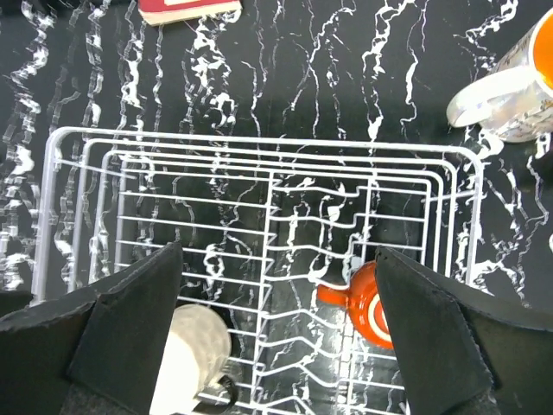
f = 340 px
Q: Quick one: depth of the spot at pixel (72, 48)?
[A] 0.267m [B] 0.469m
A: [B]
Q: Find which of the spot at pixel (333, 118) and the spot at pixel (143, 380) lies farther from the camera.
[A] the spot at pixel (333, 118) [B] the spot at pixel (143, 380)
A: [A]
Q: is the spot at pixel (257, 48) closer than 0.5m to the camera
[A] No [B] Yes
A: [B]
